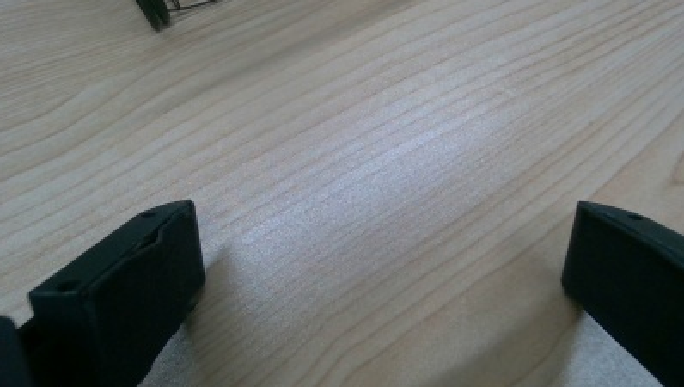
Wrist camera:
Q1. Compute the depth of the spot at pixel [303, 162] in camera coordinates. Use centimetres. Digits only.
A1. 11.3

Q2. What is the distance between the spot at pixel [475, 57] and the spot at pixel [638, 69], measured point to point? Use centimetres. Digits only.
A2. 5.7

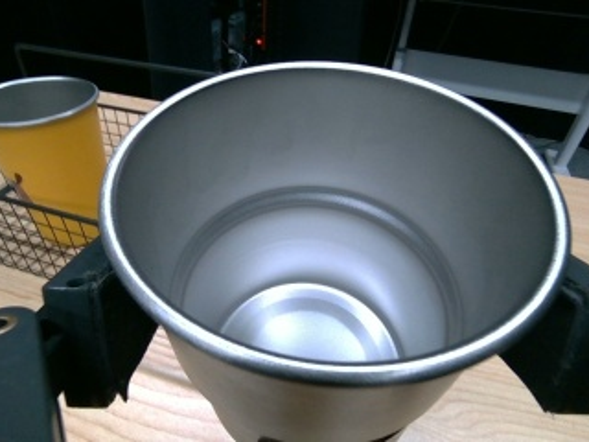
Q3. Compute the depth of the spot at pixel [545, 105] in camera coordinates. Use centimetres. Digits only.
A3. 161.5

Q4. What is the distance between the spot at pixel [545, 105] and the spot at pixel [4, 140], measured point to point? Use centimetres. Digits only.
A4. 185.3

